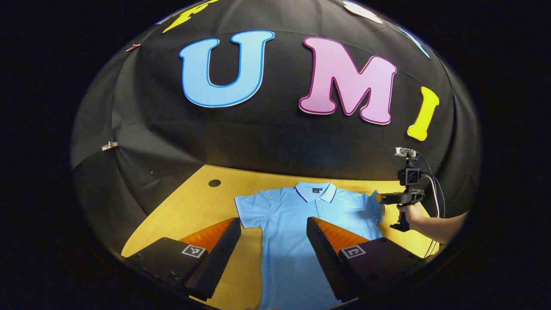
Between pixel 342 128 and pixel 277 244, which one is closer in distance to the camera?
pixel 277 244

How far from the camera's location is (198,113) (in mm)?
411

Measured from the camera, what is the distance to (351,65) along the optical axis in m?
0.287

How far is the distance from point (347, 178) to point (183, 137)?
0.756 metres

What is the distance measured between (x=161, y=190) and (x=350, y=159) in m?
0.932

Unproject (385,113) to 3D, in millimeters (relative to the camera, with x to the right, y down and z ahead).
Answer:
(380, -178, 362)

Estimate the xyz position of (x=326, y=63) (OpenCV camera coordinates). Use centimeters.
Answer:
(14.2, -31.5, 29.6)

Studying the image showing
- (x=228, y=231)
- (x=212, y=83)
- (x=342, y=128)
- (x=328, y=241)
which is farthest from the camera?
(x=342, y=128)

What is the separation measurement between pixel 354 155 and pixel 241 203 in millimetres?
464

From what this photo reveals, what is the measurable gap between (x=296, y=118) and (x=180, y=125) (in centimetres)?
45.1

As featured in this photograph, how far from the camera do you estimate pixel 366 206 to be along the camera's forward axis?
40.9cm

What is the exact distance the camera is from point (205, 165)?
2.125ft

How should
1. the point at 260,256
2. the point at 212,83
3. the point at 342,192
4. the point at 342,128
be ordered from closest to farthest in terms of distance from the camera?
the point at 260,256 < the point at 212,83 < the point at 342,128 < the point at 342,192

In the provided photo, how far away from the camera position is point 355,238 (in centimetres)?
8.6

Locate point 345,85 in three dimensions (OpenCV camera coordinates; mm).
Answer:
(204, -250, 330)

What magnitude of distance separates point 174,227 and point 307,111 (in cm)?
57.2

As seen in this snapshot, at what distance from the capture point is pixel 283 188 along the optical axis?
52.2cm

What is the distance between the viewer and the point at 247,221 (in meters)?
0.356

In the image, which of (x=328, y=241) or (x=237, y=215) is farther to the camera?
(x=237, y=215)

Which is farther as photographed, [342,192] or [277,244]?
[342,192]

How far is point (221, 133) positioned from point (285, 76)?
0.312 metres

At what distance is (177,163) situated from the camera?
0.554 m

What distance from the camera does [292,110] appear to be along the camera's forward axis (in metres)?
0.395
